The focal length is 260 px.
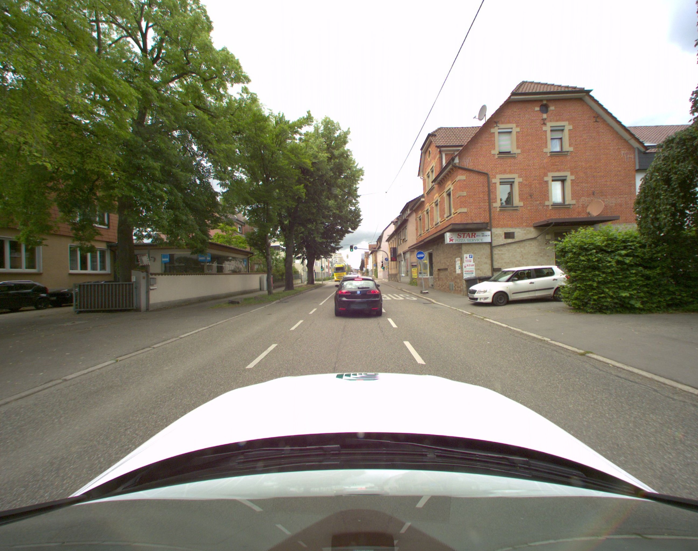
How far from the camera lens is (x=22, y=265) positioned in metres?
15.4

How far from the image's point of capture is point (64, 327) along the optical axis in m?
8.80

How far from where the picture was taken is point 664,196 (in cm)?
634

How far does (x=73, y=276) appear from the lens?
58.0 feet

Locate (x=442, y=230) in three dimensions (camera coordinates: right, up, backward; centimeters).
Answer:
(532, 256, -1576)

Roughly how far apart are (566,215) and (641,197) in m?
9.02

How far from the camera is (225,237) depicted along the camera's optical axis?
30.0m

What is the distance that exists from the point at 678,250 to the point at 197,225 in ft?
62.7

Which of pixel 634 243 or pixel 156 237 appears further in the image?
pixel 156 237

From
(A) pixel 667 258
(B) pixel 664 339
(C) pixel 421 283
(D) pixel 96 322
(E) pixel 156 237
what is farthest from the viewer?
(C) pixel 421 283

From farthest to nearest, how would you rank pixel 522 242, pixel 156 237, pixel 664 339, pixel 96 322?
pixel 156 237, pixel 522 242, pixel 96 322, pixel 664 339

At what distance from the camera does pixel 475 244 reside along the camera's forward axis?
48.9 ft

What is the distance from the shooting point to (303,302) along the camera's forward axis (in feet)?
50.0

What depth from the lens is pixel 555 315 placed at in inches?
311

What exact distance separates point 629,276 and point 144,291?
60.2 ft

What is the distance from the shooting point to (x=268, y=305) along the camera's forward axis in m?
14.6

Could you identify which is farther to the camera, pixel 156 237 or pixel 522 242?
pixel 156 237

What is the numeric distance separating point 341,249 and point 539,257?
2354 centimetres

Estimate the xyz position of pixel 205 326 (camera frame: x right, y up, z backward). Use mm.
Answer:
(-5024, -1754, -8820)

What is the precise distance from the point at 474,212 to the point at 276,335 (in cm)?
1308

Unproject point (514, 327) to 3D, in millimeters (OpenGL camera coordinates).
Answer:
(4291, -1421, -6994)

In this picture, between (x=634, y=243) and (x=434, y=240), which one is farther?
(x=434, y=240)

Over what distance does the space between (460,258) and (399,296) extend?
443 cm
